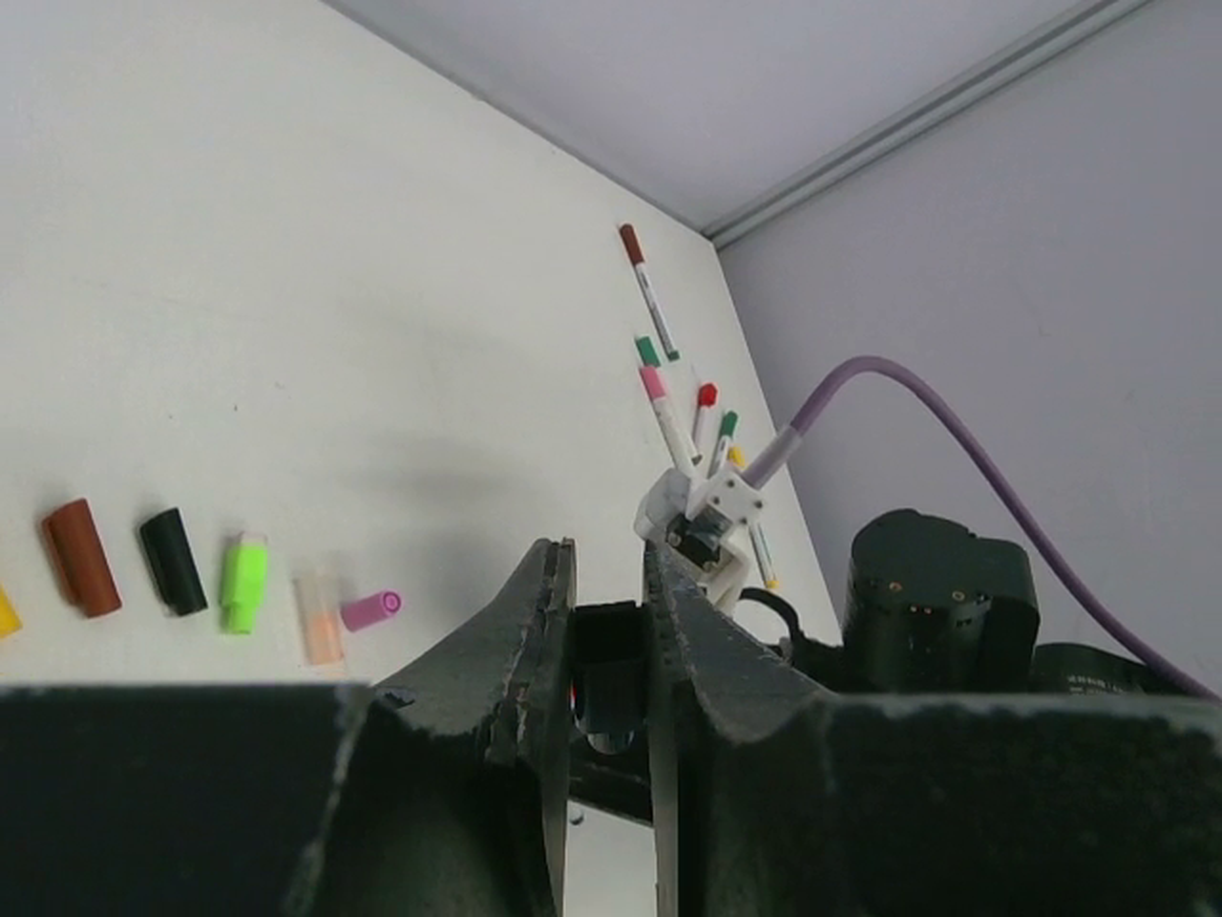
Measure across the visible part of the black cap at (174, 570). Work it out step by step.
Real size ≈ 3.9 cm
Edges: (157, 515), (187, 613)
Apparent size = √((187 - 157)² + (613 - 515)²) = 102 px
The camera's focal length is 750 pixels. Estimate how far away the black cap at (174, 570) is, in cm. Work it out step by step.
Depth = focal length × real size / apparent size = 750 × 3.9 / 102 = 28.7 cm
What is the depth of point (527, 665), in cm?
8.6
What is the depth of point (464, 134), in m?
0.568
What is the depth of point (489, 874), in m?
0.068
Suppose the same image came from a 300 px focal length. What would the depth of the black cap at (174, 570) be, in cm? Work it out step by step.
Depth = focal length × real size / apparent size = 300 × 3.9 / 102 = 11.5 cm
